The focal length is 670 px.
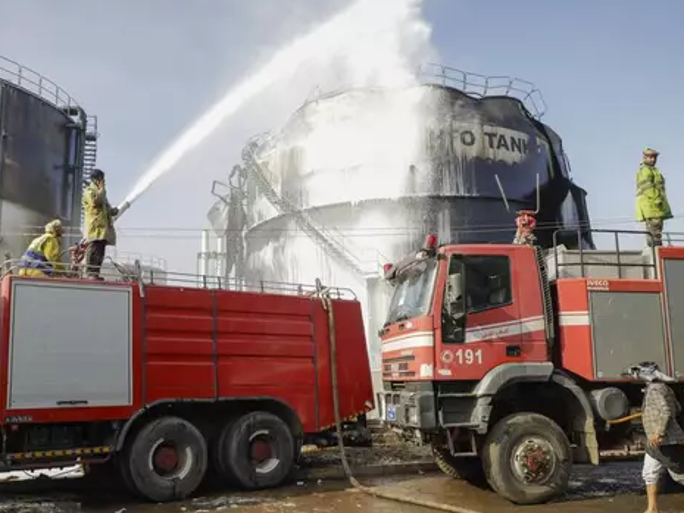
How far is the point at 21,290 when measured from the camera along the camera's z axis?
7785 millimetres

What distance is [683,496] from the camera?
8.78 meters

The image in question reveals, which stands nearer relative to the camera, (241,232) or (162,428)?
(162,428)

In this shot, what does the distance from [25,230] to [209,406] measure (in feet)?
52.3

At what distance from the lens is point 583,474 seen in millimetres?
10352

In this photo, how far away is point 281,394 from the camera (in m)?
9.27

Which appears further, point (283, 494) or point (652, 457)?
point (283, 494)

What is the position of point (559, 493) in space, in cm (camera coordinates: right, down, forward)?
(258, 281, 805)

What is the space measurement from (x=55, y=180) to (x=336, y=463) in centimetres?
1722

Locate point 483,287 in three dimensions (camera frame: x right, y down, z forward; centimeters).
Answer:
(175, 39, 843)

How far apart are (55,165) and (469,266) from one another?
19.7 m

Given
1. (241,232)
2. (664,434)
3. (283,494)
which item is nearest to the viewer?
(664,434)

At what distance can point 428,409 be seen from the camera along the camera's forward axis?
7986mm

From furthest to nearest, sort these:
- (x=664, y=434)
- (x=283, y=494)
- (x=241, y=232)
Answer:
(x=241, y=232) → (x=283, y=494) → (x=664, y=434)

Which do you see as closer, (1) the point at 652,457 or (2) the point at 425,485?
(1) the point at 652,457

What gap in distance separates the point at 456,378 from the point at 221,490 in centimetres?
361

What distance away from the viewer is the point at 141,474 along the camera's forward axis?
8131 mm

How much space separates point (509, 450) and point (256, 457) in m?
3.33

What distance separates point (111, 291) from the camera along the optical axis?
8.39m

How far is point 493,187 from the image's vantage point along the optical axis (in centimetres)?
2372

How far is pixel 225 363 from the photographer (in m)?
8.95

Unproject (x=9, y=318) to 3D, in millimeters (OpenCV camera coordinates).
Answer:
(-3838, 713, 7632)

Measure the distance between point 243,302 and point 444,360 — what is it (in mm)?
2925
